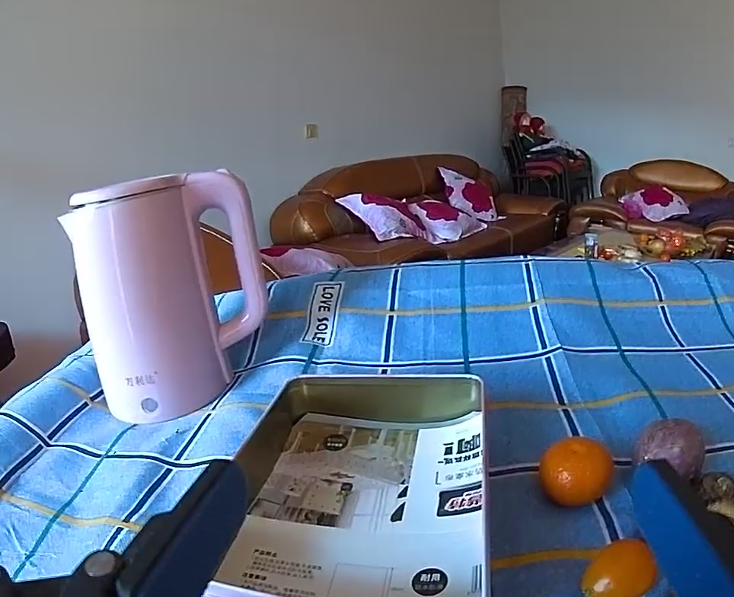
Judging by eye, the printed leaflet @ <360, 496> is 0.28 m from the camera.
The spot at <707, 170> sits 3.01 m from the camera.
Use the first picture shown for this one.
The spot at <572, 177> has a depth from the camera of 3.74 m.
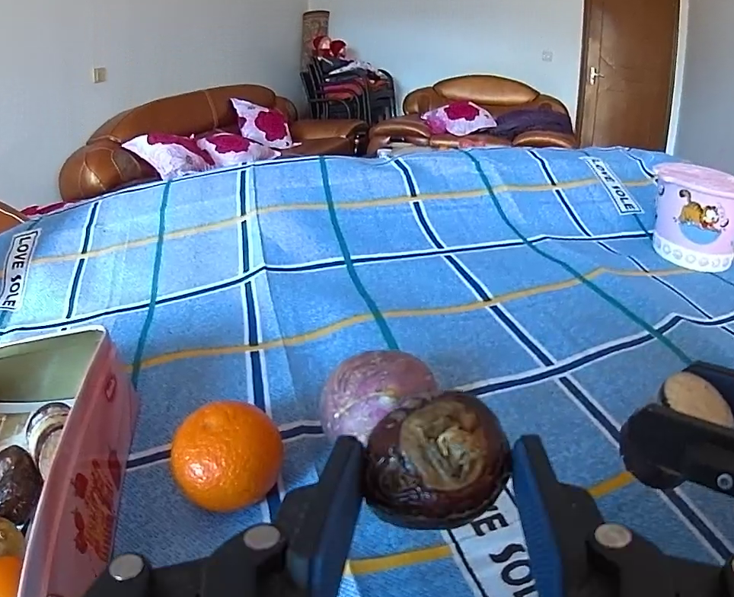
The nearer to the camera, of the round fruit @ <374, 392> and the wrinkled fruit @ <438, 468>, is the wrinkled fruit.
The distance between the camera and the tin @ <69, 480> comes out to 0.14 m.
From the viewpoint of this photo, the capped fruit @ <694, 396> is 0.12 m away.
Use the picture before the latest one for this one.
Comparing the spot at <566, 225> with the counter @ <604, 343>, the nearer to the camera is the counter @ <604, 343>.
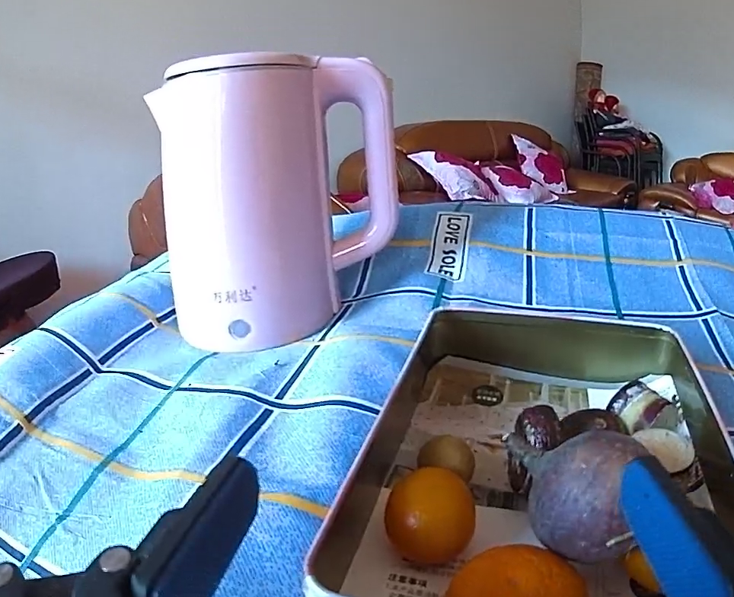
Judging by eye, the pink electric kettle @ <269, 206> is 0.32 m from the camera.
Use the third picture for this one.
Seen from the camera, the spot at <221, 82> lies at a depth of 0.28 m.
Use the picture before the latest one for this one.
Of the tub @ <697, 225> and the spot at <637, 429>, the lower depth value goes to the spot at <637, 429>.
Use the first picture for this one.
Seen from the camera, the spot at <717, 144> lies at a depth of 3.08 m.
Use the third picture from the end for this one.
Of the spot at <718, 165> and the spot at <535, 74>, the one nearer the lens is the spot at <718, 165>.
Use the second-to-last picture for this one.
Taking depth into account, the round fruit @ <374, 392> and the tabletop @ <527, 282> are 0.20 m apart.
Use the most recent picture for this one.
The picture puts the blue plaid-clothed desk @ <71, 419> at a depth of 0.25 m.
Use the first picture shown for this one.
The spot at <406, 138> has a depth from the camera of 3.44 m.
